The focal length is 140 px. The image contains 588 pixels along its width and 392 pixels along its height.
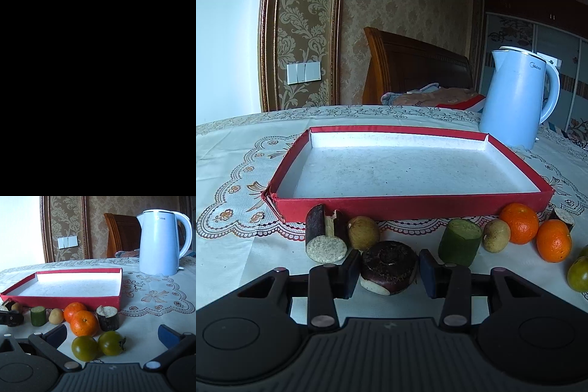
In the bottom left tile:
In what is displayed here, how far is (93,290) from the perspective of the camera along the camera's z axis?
1.189ft

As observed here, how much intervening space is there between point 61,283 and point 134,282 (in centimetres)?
22.4

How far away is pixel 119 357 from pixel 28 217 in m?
1.133

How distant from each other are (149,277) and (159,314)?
0.672ft

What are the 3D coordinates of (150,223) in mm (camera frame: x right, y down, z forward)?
(173, -239, 401)

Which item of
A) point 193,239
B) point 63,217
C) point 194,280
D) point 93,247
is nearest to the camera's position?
point 194,280

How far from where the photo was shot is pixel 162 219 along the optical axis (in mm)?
371

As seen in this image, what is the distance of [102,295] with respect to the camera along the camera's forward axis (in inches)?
13.15

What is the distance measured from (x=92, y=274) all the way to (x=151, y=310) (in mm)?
242

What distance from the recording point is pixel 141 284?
0.373 metres

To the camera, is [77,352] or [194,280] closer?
[77,352]

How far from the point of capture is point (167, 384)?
0.135ft

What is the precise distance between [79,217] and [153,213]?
86.9 centimetres

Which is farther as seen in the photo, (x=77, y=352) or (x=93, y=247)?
(x=93, y=247)

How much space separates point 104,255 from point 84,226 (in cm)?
39.0

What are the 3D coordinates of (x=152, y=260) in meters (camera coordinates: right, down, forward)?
(0.184, -0.114, 0.438)

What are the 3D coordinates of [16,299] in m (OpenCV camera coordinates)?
(-0.205, 0.014, 0.303)

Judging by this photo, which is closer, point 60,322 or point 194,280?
point 60,322

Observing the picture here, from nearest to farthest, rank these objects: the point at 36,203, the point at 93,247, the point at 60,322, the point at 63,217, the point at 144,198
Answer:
the point at 60,322 → the point at 36,203 → the point at 63,217 → the point at 93,247 → the point at 144,198

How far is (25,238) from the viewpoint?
3.034 feet

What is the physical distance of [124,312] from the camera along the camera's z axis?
265mm

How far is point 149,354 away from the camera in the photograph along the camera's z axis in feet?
0.535

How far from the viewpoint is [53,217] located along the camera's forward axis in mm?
947
